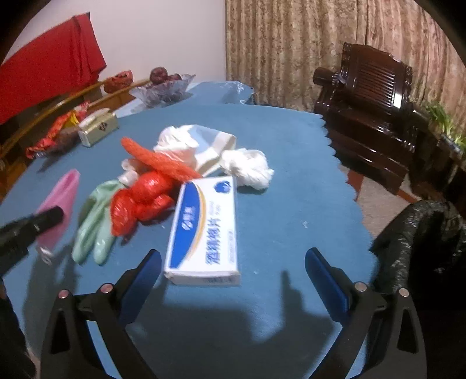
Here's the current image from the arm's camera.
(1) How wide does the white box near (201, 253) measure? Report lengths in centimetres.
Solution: I'd estimate 5.3 cm.
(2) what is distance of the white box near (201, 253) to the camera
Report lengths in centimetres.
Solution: It's 12.5 cm away.
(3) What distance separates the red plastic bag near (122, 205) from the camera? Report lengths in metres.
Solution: 0.154 m from the camera.
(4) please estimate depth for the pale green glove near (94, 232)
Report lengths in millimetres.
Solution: Its depth is about 159 mm.
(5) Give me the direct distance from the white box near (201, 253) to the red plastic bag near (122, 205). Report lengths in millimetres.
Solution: The distance is about 97 mm.
